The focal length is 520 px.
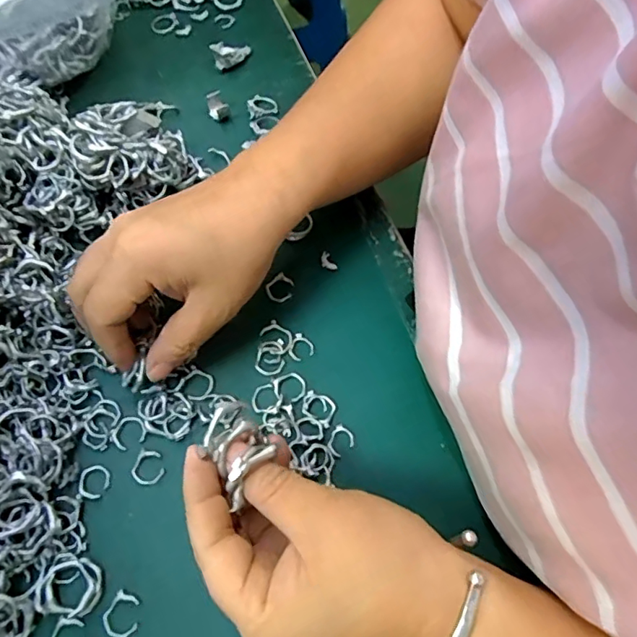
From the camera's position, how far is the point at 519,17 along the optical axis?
19.3cm

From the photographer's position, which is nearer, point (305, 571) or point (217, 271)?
point (305, 571)

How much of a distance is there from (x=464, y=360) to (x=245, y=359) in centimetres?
12.8

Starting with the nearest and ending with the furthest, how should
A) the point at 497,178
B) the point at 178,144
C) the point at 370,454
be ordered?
the point at 497,178 → the point at 370,454 → the point at 178,144

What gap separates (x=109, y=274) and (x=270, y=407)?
0.364ft

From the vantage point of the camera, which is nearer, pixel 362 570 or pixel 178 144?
pixel 362 570

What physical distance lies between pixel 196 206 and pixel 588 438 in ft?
0.63

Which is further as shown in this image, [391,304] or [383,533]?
[391,304]

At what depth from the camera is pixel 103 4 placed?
1.169 ft

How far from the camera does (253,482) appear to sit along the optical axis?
0.694 ft

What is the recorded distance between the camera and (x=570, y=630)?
195 millimetres

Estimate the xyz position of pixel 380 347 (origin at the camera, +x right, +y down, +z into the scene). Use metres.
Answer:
(0.037, 0.017, 0.310)

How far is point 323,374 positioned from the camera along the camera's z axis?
304mm

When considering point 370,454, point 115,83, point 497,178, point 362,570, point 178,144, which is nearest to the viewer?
point 362,570

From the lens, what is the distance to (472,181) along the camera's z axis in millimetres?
241

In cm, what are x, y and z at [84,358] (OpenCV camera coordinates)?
(-13.7, 2.3, 30.7)

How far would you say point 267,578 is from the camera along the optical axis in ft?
0.62

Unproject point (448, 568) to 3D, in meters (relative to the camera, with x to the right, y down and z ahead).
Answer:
(0.048, 0.093, 0.195)

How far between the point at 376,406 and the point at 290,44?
0.30 m

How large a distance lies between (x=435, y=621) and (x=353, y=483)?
97 millimetres

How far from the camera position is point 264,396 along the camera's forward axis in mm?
298

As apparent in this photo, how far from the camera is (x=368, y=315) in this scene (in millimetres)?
320
